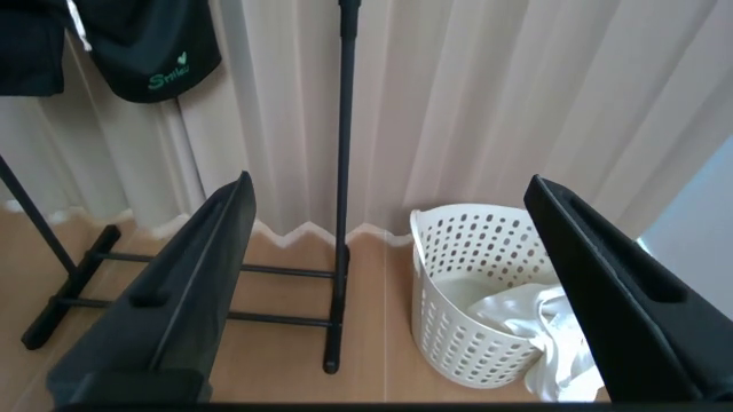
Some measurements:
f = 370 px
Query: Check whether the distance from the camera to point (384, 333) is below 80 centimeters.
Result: no
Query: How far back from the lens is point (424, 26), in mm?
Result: 844 millimeters
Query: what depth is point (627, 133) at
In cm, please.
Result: 99.6 centimeters
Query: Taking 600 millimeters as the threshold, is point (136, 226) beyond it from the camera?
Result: yes
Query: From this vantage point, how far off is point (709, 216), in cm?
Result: 102.5 centimeters
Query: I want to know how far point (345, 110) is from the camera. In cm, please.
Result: 67.3 centimeters
